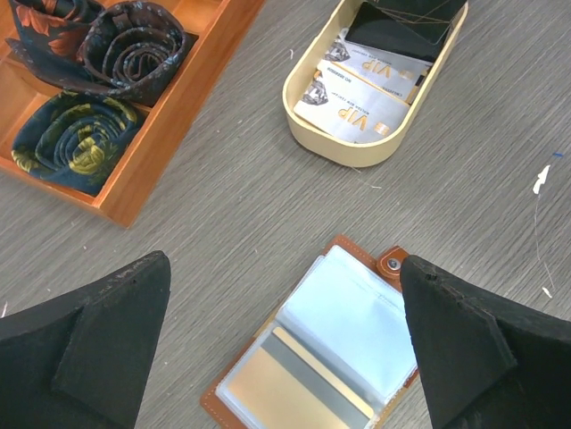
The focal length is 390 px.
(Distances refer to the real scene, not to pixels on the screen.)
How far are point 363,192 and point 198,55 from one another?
0.181m

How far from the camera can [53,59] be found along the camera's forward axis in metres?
0.300

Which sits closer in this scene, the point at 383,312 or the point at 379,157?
the point at 383,312

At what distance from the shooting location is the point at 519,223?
290mm

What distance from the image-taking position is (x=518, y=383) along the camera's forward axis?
2.83 inches

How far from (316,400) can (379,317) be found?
0.069m

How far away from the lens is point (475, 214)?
0.972ft

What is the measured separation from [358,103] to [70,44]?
253mm

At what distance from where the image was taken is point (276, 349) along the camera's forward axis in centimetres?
26.7

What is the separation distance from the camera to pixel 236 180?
33.2 centimetres

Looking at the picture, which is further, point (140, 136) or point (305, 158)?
point (305, 158)

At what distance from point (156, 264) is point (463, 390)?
0.331 ft

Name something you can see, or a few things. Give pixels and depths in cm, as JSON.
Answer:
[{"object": "open card holder", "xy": [341, 339], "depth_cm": 26.5}]

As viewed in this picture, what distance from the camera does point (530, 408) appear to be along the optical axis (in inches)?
2.70

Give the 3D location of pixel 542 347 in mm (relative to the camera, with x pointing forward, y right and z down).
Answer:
(65, 44, 23)

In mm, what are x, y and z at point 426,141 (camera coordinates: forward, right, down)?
(324, 120, -61)

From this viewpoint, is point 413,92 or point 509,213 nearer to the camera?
point 509,213

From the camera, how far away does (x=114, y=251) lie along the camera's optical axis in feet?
1.054
